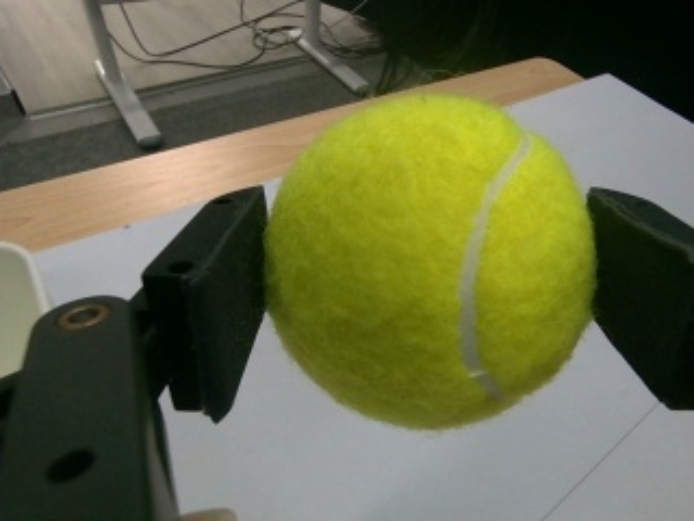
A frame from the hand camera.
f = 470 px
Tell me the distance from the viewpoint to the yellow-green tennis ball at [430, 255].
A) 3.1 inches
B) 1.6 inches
A
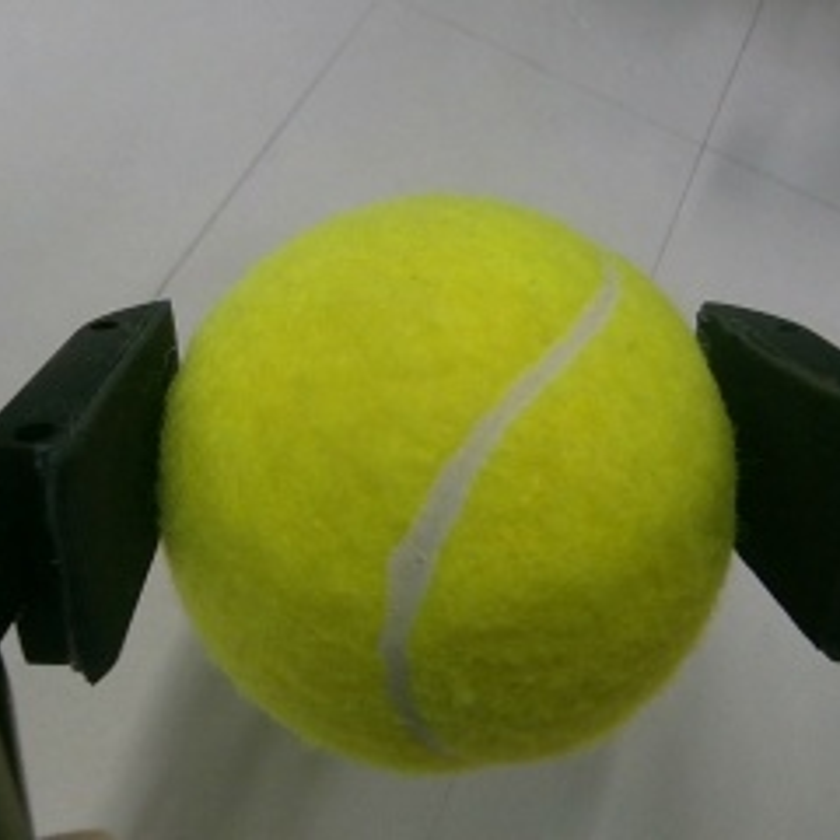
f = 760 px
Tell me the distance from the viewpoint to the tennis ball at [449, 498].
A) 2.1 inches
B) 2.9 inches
B
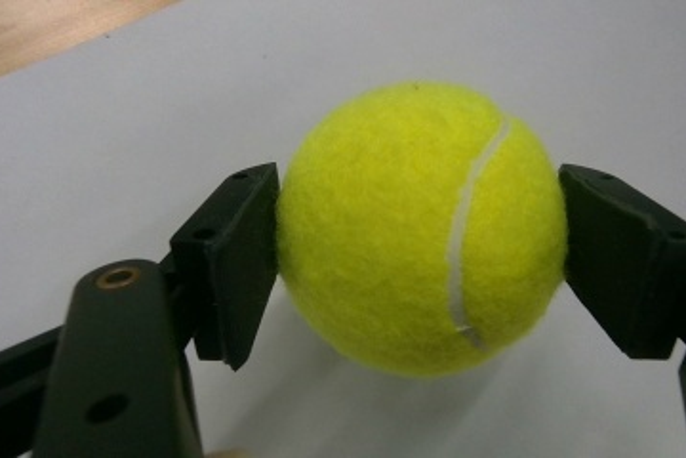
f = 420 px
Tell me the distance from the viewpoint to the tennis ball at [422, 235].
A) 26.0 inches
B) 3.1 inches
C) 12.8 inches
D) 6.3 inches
B
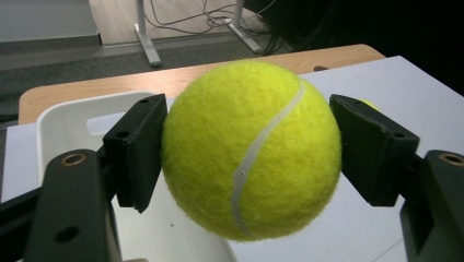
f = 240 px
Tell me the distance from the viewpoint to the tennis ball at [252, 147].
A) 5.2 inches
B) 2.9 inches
B
